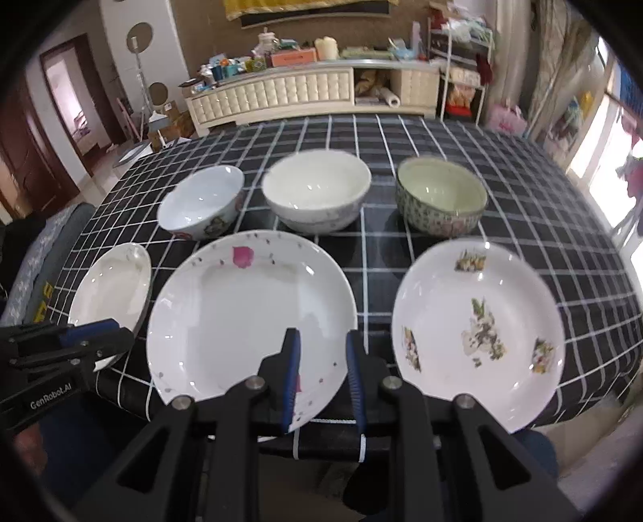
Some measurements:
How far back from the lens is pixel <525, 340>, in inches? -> About 6.4 in.
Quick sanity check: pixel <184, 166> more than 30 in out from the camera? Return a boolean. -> false
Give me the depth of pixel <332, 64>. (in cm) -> Somewhere near 104.7 cm.
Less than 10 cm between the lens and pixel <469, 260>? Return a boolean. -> false
